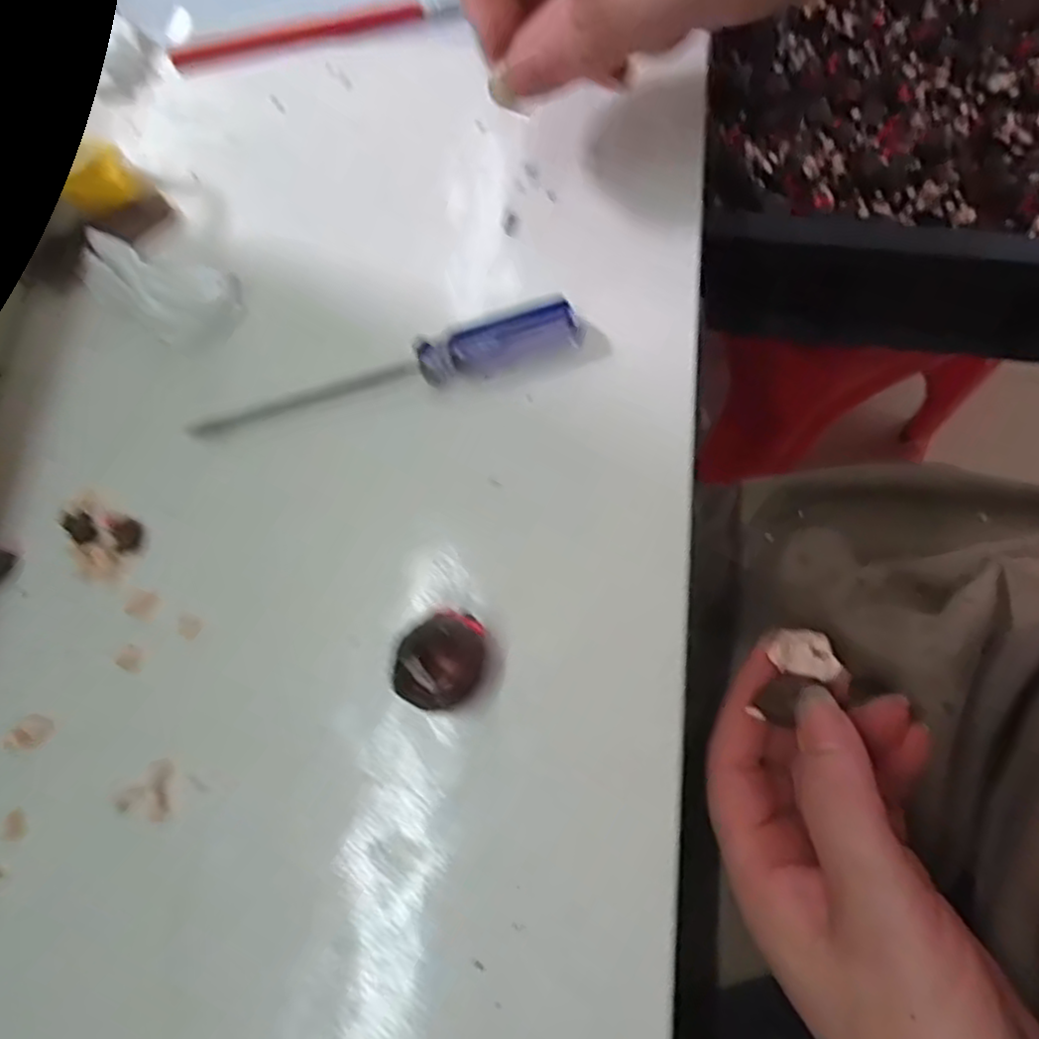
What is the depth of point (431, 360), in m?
0.220
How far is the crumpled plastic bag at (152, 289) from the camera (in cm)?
23.9
